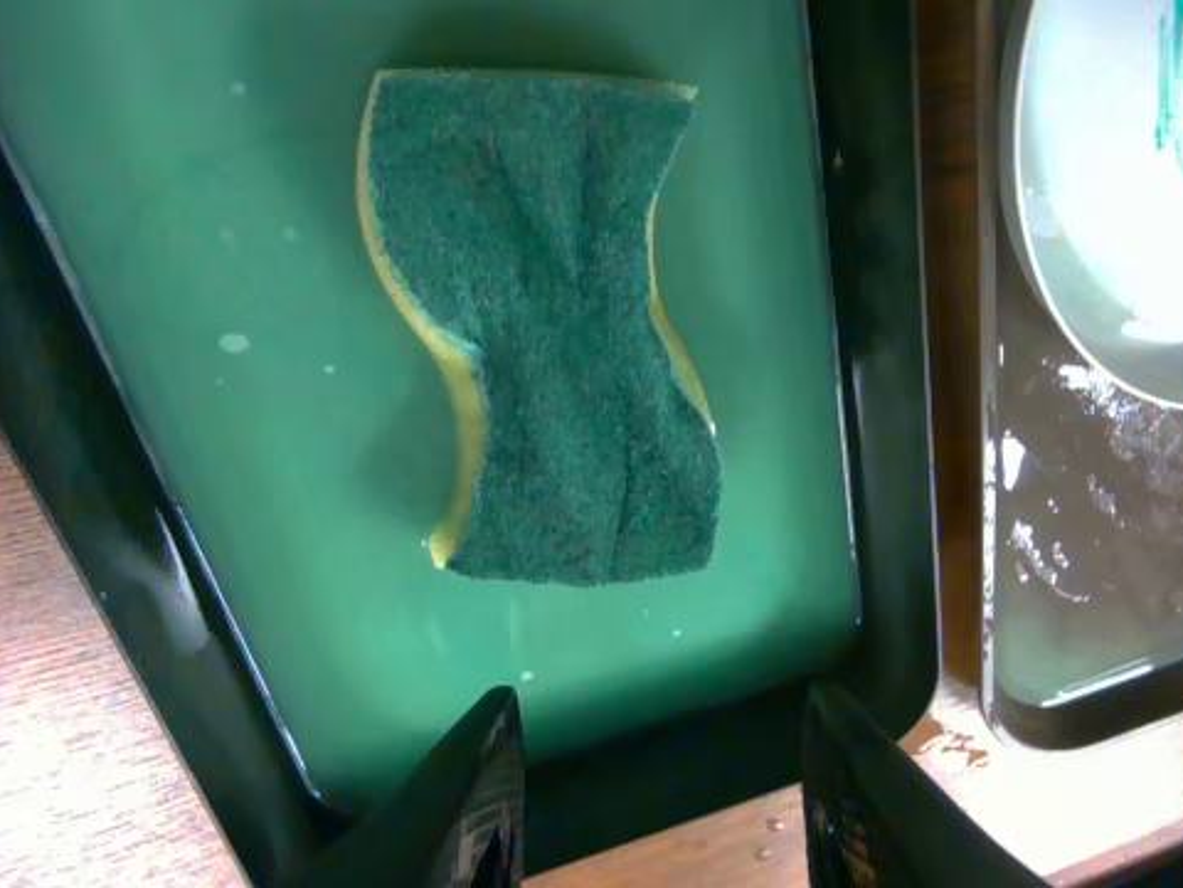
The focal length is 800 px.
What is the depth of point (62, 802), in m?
0.218
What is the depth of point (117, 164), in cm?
16.7
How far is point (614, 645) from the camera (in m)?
0.240
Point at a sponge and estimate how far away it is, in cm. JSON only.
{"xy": [545, 321], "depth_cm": 17.8}
